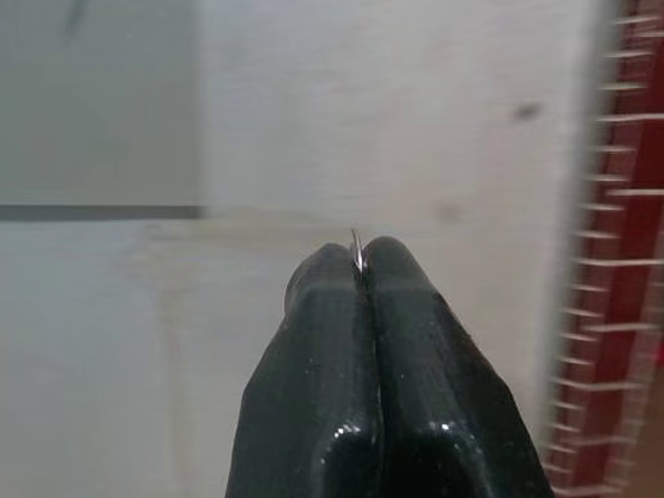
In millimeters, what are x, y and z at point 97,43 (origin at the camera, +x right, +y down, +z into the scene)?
(-150, -131, 321)

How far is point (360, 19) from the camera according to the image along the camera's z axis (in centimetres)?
34.3

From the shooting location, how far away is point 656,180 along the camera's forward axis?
36.6 cm

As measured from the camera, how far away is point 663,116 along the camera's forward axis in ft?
1.156

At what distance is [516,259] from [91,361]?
0.339 metres

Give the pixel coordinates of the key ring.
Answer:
(356, 249)

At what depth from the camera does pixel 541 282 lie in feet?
1.364

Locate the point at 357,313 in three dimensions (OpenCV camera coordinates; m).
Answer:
(0.003, 0.009, 0.070)

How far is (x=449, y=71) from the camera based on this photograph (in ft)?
1.185

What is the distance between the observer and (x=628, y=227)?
37.5 cm

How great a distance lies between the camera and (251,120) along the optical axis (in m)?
0.353

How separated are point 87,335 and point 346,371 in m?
0.382

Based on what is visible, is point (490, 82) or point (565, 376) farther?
point (565, 376)

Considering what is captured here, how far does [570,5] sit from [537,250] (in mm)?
175

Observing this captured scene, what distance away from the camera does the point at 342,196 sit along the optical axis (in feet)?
1.242

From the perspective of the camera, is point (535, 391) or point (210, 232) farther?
point (535, 391)

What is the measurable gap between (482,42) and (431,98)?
5.0 centimetres
